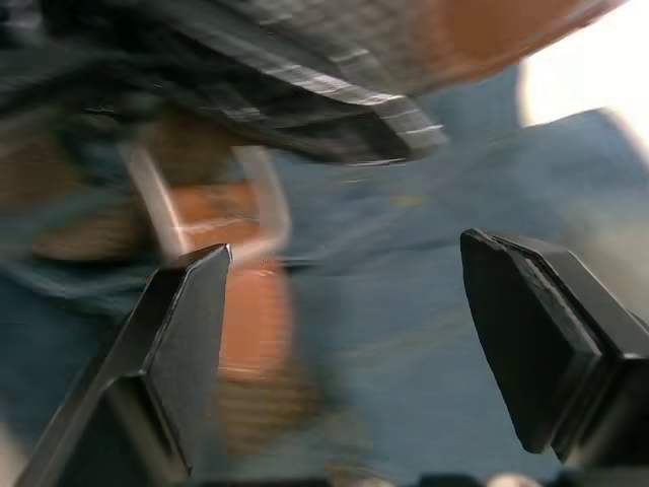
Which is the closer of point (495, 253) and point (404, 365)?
point (495, 253)

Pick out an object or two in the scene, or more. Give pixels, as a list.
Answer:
- silver buckle (207, 209)

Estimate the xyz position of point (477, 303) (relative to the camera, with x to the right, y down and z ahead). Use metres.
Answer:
(0.036, 0.015, 0.092)

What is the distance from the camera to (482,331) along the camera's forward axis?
0.089m

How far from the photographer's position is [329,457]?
166 mm

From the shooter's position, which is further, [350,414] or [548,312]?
[350,414]

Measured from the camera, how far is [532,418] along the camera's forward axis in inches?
2.72

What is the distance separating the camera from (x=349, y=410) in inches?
7.00

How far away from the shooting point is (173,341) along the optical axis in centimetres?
6.7

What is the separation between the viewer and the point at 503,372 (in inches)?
3.10

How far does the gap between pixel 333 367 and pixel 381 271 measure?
0.201ft

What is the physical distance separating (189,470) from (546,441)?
6.3cm

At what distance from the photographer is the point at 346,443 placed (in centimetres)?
17.0

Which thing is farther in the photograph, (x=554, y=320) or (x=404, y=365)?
(x=404, y=365)

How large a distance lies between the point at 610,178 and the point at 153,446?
1.385ft

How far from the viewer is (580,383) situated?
61mm

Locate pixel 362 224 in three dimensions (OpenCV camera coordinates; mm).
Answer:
(23, -7, 230)
